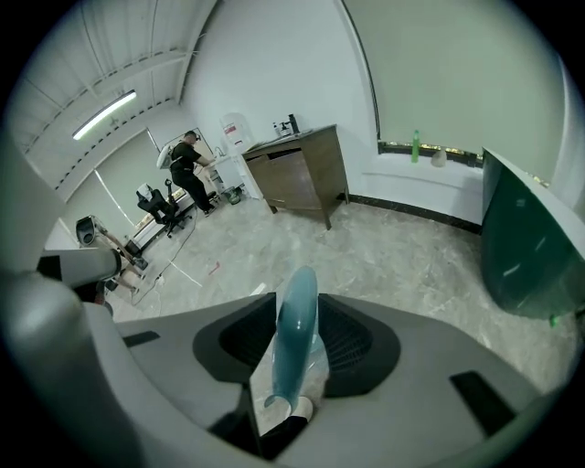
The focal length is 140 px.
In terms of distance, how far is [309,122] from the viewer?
1.090 m

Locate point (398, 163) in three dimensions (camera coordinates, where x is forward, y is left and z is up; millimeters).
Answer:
(846, -811, 525)

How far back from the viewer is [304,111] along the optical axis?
3.360 feet

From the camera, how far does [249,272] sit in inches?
44.54

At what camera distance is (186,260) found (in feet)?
5.427

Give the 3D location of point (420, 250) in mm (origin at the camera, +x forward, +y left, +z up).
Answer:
(755, -877, -136)

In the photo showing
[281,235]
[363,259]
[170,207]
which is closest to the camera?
[363,259]

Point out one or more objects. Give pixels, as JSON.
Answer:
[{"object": "teal handle", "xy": [295, 334]}]

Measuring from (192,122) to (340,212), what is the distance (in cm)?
449.3

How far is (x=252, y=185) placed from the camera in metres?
2.095

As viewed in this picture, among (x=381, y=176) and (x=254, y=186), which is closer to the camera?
(x=381, y=176)

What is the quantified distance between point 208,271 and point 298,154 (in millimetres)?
1412

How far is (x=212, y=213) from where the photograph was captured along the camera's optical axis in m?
2.631

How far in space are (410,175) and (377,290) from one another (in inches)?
34.46

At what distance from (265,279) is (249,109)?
6.585ft

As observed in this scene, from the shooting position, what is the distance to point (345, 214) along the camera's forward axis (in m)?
1.294

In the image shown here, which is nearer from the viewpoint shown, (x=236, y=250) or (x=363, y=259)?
(x=363, y=259)

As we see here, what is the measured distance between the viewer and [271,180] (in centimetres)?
126.9
